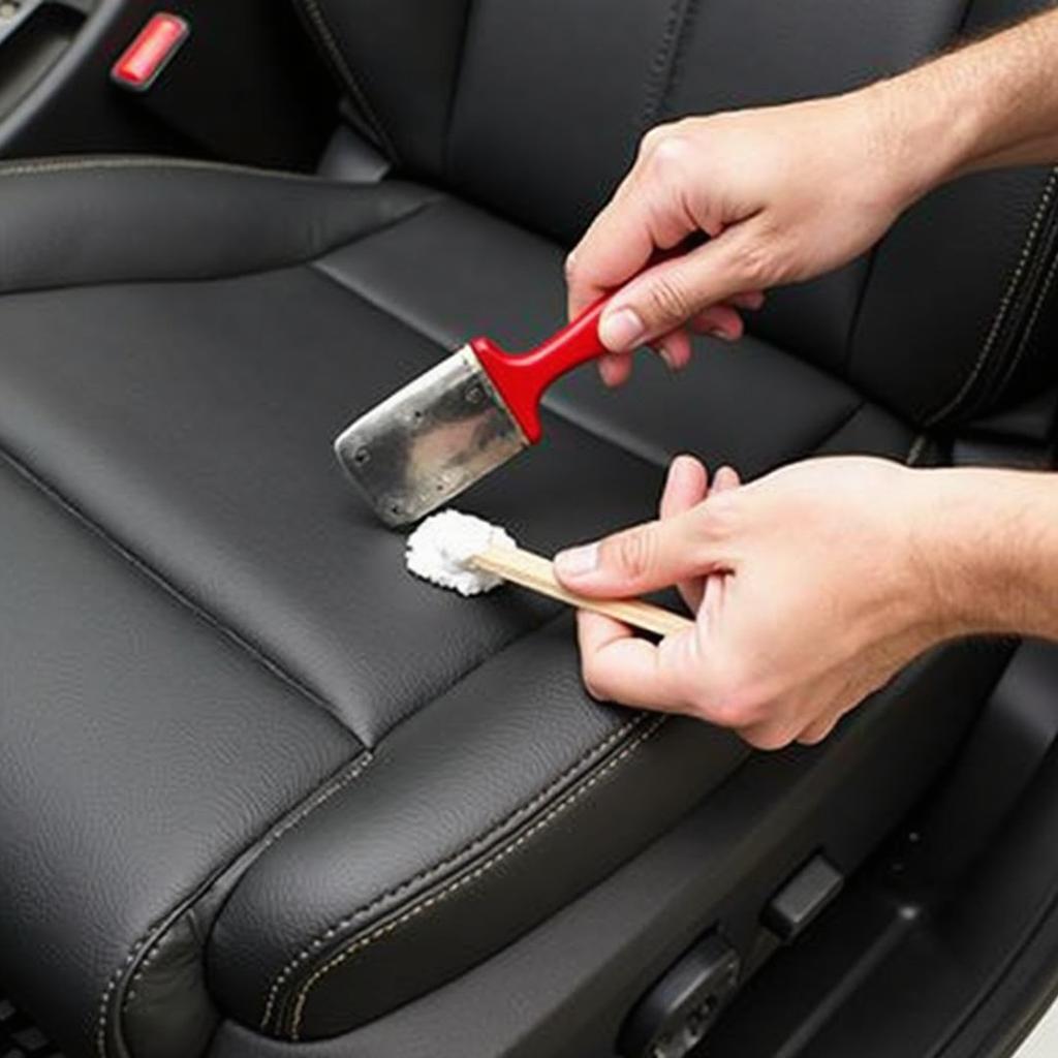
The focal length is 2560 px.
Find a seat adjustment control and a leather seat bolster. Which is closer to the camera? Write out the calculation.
Seat adjustment control: at (803, 898), depth ~ 110.4 cm
Leather seat bolster: at (454, 843), depth ~ 88.9 cm
Comparison: 88.9 < 110.4
Answer: leather seat bolster
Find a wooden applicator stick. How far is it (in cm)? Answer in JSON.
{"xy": [552, 587], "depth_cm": 94.6}
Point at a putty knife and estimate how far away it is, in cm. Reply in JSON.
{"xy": [459, 422], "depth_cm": 98.1}
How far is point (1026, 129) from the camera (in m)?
0.99
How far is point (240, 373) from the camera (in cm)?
107.2
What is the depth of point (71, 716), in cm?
92.2
